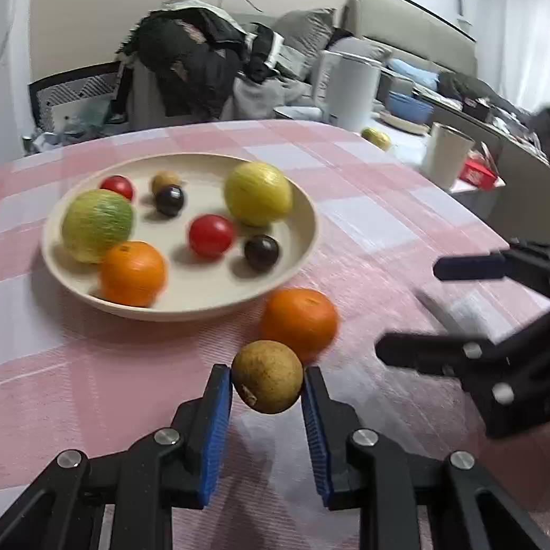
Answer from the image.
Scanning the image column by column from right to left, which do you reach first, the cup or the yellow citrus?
the cup

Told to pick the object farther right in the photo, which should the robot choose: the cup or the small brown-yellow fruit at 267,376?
the cup

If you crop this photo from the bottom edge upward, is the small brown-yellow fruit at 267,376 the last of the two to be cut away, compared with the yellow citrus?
no

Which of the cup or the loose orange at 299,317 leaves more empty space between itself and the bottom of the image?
the cup

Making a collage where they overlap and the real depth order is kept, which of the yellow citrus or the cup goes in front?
the yellow citrus

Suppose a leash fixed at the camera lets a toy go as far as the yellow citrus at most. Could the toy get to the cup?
no

